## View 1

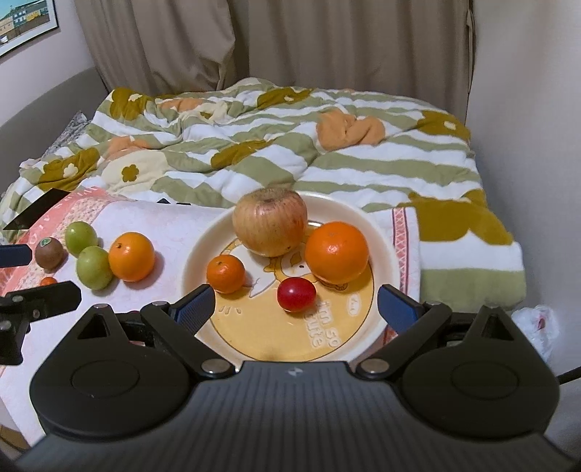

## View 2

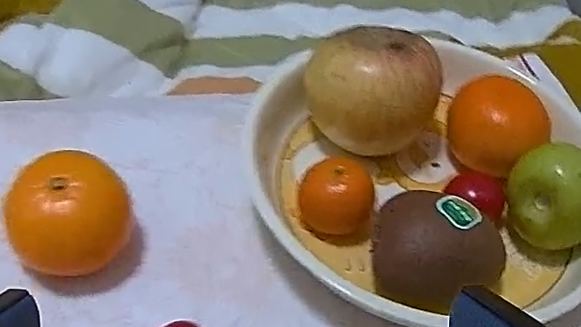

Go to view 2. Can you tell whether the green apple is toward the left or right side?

right

